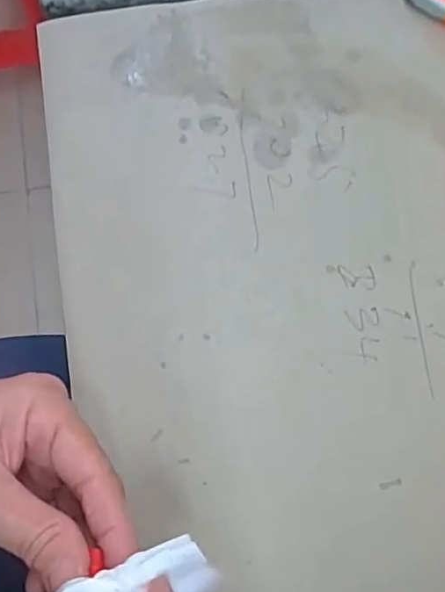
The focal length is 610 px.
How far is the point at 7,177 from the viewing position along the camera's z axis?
1080 millimetres

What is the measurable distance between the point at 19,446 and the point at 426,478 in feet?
0.58

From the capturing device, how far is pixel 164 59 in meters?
0.33

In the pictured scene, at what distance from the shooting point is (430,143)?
330 mm

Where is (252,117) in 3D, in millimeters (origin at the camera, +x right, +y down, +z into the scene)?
(15, -93, 326)

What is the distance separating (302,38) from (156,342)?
0.19 meters

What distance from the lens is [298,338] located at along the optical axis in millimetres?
292

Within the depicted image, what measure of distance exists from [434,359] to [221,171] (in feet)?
0.46

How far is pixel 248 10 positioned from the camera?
0.35m

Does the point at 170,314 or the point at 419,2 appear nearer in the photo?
the point at 170,314

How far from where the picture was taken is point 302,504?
10.55 inches

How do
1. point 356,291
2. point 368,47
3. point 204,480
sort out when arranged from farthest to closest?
point 368,47 → point 356,291 → point 204,480

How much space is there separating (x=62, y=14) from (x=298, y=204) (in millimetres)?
167

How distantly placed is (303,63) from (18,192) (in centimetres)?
83.9

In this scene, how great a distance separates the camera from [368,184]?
0.32 meters

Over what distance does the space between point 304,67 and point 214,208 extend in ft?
0.33

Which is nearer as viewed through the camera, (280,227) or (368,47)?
(280,227)

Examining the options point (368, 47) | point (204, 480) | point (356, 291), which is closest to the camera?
point (204, 480)

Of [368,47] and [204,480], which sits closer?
[204,480]

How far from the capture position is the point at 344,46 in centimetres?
34.9

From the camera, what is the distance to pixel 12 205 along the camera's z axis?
108.1 cm

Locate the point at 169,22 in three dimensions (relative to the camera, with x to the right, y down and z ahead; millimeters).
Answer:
(-30, -149, 338)

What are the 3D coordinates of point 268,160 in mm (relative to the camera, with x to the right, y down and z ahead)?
(23, -70, 321)
